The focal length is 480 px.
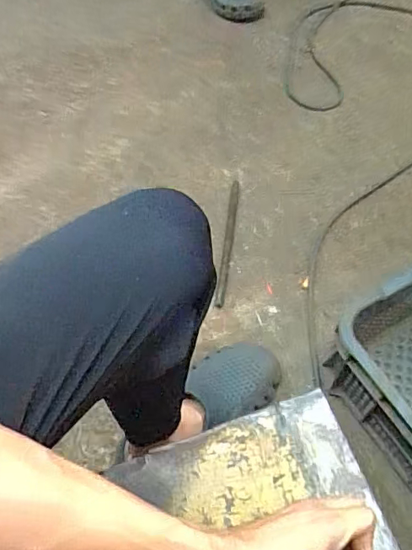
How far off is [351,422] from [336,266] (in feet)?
1.00

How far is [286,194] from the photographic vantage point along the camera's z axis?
40.84 inches

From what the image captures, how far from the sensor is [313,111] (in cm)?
114.7

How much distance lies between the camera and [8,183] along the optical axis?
103.8cm

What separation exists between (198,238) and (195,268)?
23 millimetres

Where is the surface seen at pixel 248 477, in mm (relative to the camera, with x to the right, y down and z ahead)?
(41, 193, 449)

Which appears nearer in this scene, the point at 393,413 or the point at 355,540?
the point at 355,540

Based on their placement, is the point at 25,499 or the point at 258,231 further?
the point at 258,231

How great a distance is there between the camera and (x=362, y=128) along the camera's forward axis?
44.46 inches

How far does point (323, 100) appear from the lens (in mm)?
1170

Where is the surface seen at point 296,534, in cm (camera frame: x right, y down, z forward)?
(6.3, 18.2, 33.0)

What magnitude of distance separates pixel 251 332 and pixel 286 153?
0.44m

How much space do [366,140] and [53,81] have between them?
0.77 m

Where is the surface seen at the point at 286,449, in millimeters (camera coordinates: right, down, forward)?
(77, 168, 458)

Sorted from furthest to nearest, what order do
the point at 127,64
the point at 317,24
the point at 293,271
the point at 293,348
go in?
the point at 317,24 → the point at 127,64 → the point at 293,271 → the point at 293,348

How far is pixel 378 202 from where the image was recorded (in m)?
1.02

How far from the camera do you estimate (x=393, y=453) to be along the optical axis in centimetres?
71.7

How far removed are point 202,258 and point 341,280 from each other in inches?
23.49

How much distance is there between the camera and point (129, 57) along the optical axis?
1217 mm

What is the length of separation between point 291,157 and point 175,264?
78.1 cm

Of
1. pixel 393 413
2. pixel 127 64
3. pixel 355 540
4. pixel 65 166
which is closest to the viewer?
pixel 355 540

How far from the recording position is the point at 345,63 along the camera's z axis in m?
1.24

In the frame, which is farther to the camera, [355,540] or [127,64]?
[127,64]
